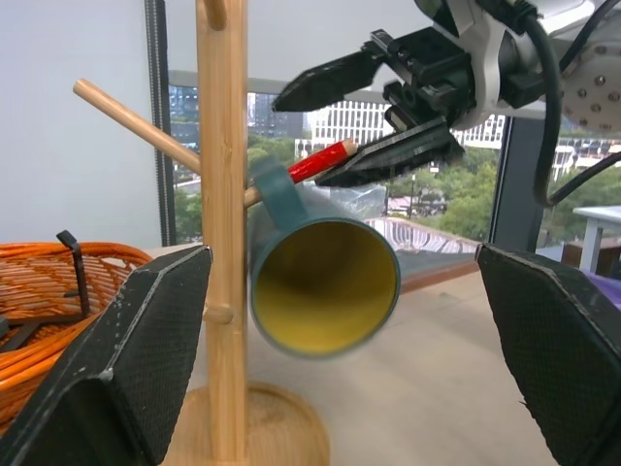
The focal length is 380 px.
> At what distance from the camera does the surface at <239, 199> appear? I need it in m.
about 0.178m
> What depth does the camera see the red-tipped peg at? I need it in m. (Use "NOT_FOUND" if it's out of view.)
about 0.189m
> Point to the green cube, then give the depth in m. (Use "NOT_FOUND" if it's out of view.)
NOT_FOUND
